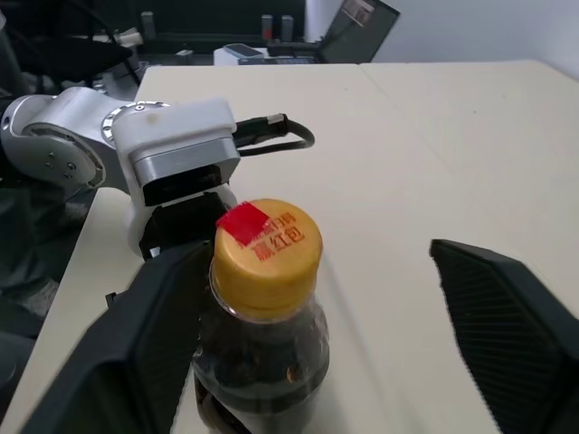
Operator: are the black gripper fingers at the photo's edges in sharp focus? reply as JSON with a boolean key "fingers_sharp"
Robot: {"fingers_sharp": false}
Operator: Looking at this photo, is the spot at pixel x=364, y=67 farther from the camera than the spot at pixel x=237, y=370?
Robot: Yes.
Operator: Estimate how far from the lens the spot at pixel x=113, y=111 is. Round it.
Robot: I'd estimate 24 cm.
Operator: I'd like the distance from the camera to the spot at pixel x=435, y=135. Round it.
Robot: Maybe 48 cm.
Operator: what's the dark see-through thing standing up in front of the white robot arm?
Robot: a bottle
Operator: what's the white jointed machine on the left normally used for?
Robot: picking up and moving objects
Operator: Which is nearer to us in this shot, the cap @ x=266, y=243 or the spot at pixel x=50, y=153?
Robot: The cap @ x=266, y=243 is closer.
